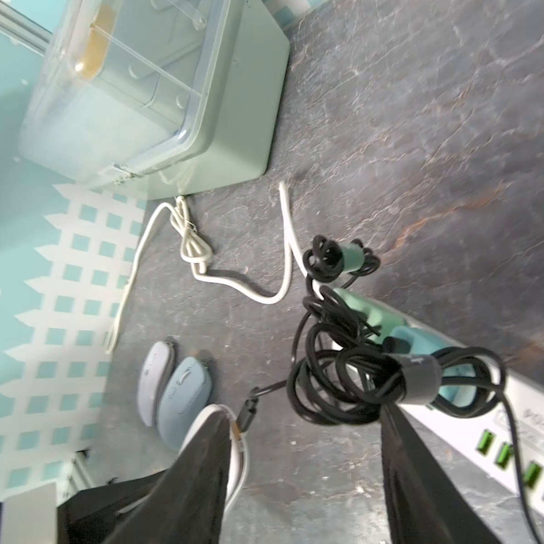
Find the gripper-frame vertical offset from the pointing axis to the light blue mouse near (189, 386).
Down by 8.0 in.
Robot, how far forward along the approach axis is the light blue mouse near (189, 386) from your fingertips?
~8.1 in.
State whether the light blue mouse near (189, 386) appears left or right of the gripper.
Left.
